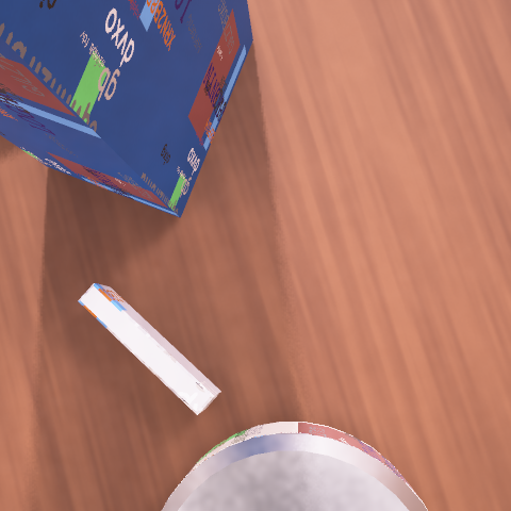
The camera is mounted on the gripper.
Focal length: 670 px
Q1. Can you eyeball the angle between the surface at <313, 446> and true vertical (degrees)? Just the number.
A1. 45

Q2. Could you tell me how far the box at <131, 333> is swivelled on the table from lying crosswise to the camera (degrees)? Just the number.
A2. 42

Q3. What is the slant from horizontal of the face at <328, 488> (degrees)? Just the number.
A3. 0

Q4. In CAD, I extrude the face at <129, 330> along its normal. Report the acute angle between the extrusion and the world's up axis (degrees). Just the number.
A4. 0

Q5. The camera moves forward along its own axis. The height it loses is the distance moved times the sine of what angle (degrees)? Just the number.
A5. 82

